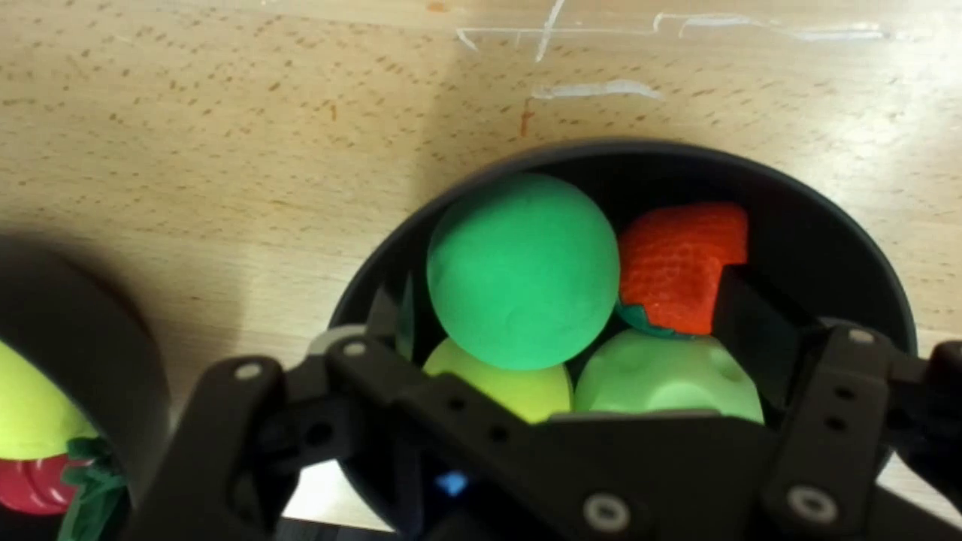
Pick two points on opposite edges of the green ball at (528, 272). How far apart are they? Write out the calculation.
Actual size ≈ 6.0 cm
Edge pixels: (438, 318), (613, 230)
Size in pixels = sqrt((613 - 438)^2 + (318 - 230)^2) = 196 px
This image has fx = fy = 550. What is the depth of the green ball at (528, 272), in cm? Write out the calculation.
Depth = focal length * actual size / size in pixels = 550 * 6.0 / 196 = 16.8 cm
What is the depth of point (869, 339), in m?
0.116
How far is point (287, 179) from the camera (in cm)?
21.1
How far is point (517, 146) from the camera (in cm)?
19.5
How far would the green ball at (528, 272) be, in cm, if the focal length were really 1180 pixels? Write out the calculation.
Depth = focal length * actual size / size in pixels = 1180 * 6.0 / 196 = 36.1 cm
